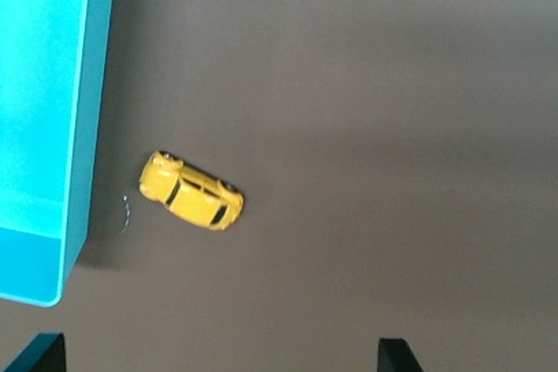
the car at [192, 193] major axis length (centimeters):
10.8
real distance the bin at [81, 107] to the car at [192, 193] (centimeters):
13.3
the car at [192, 193] width, estimated (centimeters):
5.0
